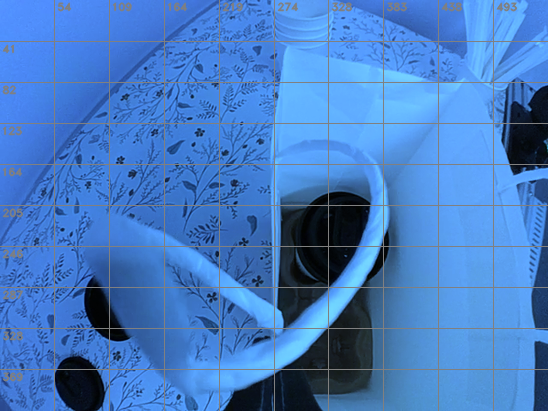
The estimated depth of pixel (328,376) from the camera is 28.1cm.
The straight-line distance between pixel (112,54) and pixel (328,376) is 64.0cm.
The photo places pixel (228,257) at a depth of 37.6cm.
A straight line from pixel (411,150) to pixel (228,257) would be 26.0cm long.
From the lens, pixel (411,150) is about 22.0cm away.
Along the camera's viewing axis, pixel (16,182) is 40.1cm out.
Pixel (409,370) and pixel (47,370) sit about 49.7cm from each other.
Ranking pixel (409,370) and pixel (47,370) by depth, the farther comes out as pixel (47,370).
